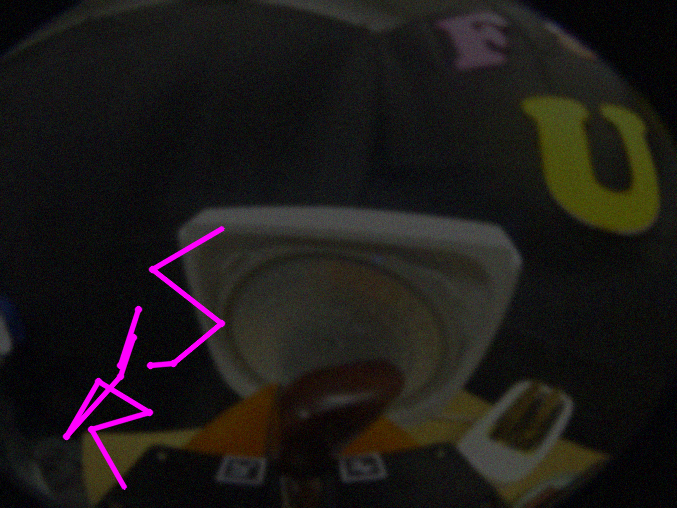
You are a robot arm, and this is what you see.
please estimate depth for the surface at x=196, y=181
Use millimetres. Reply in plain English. The camera sees the surface at x=196, y=181 at a depth of 632 mm.
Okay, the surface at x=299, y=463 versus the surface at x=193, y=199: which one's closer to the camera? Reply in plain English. Between the surface at x=299, y=463 and the surface at x=193, y=199, the one closer to the camera is the surface at x=299, y=463.
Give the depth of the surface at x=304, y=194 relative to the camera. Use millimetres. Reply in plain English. The distance between the lens and the surface at x=304, y=194 is 698 mm.
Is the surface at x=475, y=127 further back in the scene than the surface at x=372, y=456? Yep
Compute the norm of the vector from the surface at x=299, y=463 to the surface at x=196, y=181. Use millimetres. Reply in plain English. distance from the surface at x=299, y=463 to the surface at x=196, y=181 is roughly 744 mm
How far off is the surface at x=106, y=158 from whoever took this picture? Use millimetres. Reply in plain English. The surface at x=106, y=158 sits 450 mm from the camera.
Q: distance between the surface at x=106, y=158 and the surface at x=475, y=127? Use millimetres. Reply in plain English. The distance separating the surface at x=106, y=158 and the surface at x=475, y=127 is roughly 861 mm.
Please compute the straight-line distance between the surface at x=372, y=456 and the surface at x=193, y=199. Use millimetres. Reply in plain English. Between the surface at x=372, y=456 and the surface at x=193, y=199, the distance is 741 mm.
